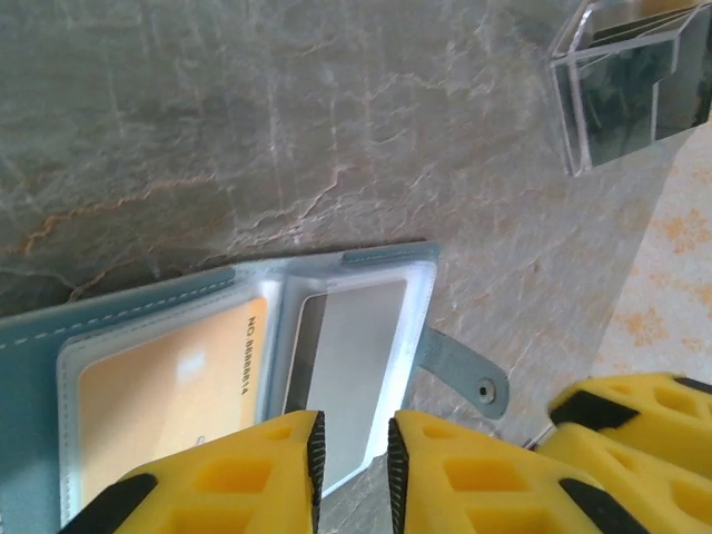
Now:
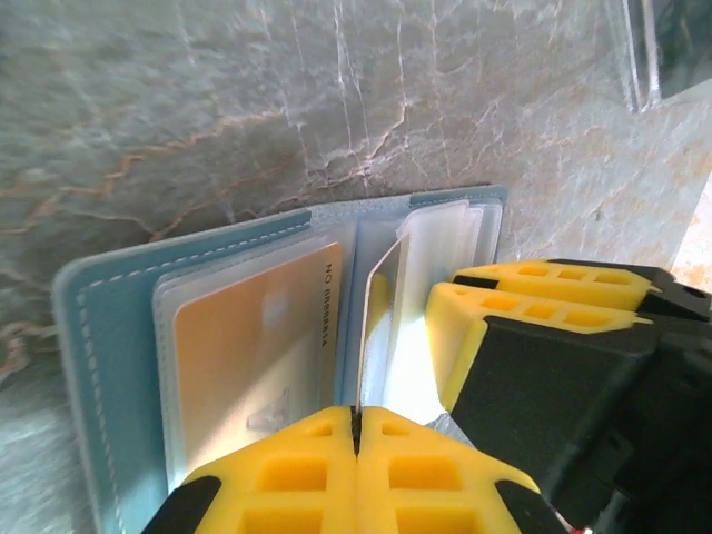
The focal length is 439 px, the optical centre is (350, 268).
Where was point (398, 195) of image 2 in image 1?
[331, 252]
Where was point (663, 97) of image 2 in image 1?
[595, 164]
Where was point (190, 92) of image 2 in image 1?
[119, 160]
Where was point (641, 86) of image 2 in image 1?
[574, 153]
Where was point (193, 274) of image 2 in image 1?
[108, 330]
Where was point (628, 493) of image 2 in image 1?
out of view
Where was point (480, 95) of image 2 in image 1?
[414, 161]
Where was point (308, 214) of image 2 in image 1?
[235, 270]
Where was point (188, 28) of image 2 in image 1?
[120, 104]
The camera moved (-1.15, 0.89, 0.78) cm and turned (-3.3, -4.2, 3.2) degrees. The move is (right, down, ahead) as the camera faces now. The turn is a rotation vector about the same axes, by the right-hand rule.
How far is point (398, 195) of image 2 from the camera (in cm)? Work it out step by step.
Same point in image 1: (331, 252)
Lens distortion: small
With the camera's turn undone = (331, 252) rotated by (3.3, 4.2, -3.2) degrees = (362, 227)
Shift in x = 362 − 398 = -36 px
Pixels from centre = 362 − 350 = 12 px
Depth = (focal length × move right − pixels from centre × move ahead) ÷ shift = (439 × (-1.15) − 12 × 0.78) ÷ (-36) = (-504.85 − 9.36) ÷ (-36) = -514.21 ÷ (-36) = 14.3 cm
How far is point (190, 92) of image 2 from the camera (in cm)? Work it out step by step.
Same point in image 1: (119, 160)
Lens distortion: small
With the camera's turn undone = (119, 160) rotated by (3.3, 4.2, -3.2) degrees = (149, 149)
Shift in y = 149 − 92 = 57 px
Pixels from centre = 149 − 268 = -119 px
Depth = (focal length × move down − pixels from centre × move ahead) ÷ shift = (439 × 0.89 − (-119) × 0.78) ÷ 57 = (390.71 − (-92.82)) ÷ 57 = 483.53 ÷ 57 = 8.5 cm
